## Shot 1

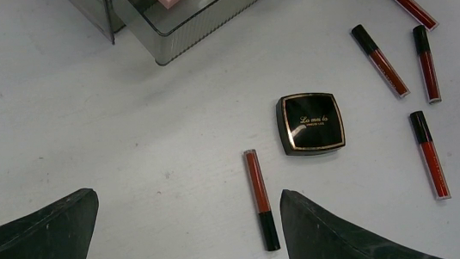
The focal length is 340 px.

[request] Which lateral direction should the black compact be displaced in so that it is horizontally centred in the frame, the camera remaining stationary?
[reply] left
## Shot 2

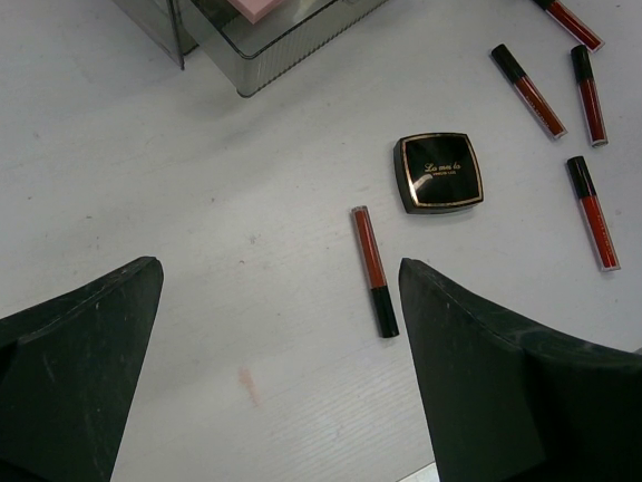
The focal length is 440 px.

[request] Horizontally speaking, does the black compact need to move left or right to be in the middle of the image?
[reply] left
